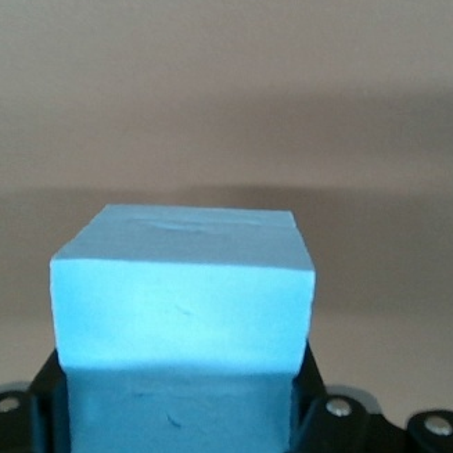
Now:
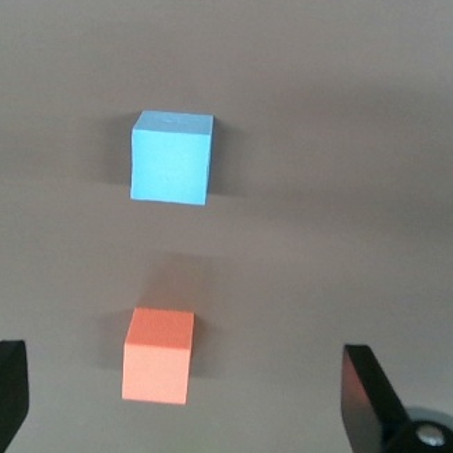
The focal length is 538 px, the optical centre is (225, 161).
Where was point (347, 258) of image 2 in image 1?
out of view
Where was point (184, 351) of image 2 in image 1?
out of view
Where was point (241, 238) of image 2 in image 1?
hidden
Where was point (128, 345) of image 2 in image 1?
out of view
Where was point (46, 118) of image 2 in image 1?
[0, 239]
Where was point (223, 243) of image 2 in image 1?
hidden
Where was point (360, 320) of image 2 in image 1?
out of view
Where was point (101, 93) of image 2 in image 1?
[92, 183]
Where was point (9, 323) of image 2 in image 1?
out of view
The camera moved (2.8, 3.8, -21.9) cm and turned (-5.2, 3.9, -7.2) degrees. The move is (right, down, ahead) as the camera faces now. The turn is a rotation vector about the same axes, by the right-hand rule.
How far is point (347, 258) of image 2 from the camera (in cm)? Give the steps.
In image 1: out of view, so can't triangulate
Depth ~ 52.0 cm
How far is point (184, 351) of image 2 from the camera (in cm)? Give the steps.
In image 1: out of view, so can't triangulate
Depth ~ 48.8 cm
